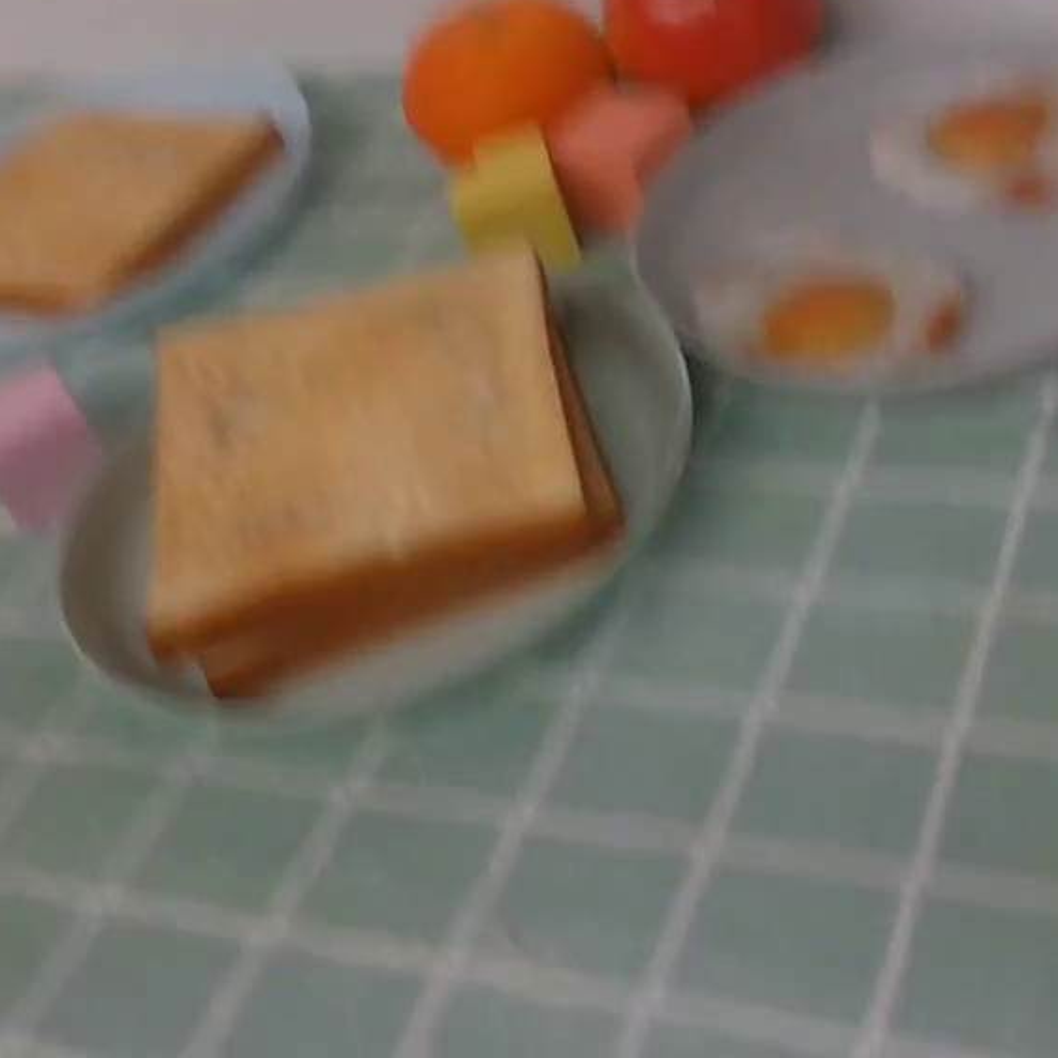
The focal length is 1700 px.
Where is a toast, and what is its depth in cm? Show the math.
Location: (379, 471)
Opposite edges: (154, 509), (569, 413)
Size in pixels = √((569 − 154)² + (509 − 413)²) = 426 px
Physical size ≈ 11.3 cm
Depth = focal length × physical size / size in pixels = 1700 × 11.3 / 426 = 45.1 cm
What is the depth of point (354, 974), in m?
0.379
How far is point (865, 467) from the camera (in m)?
0.464
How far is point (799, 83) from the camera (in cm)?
59.0
